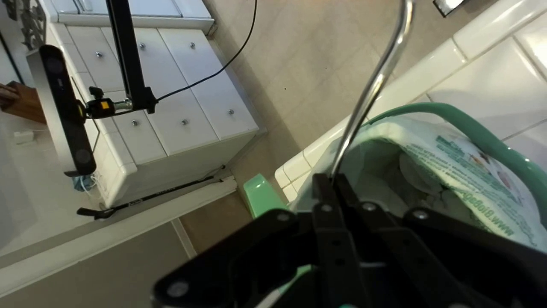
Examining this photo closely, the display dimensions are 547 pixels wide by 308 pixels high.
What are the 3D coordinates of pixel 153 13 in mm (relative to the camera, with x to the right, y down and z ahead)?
(-691, -802, 1764)

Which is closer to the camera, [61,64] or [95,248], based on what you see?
[61,64]

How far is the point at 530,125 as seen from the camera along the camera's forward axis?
377mm

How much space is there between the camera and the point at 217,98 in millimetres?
1859

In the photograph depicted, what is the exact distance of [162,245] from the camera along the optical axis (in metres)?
3.059

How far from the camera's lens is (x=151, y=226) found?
1888 millimetres

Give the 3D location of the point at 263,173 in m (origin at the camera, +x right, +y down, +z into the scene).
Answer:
(-0.092, 0.126, 2.246)

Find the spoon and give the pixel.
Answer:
(372, 90)

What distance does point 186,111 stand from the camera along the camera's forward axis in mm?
1667

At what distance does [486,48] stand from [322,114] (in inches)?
54.78

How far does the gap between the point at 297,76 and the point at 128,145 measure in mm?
963

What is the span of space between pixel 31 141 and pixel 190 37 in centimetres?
106.8

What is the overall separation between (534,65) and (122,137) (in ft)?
4.606

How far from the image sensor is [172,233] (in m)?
3.173

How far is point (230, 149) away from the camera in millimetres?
2010

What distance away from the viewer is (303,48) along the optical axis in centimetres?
169.4

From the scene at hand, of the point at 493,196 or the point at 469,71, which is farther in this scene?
the point at 469,71

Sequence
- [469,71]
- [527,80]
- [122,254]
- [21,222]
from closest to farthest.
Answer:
[527,80], [469,71], [21,222], [122,254]
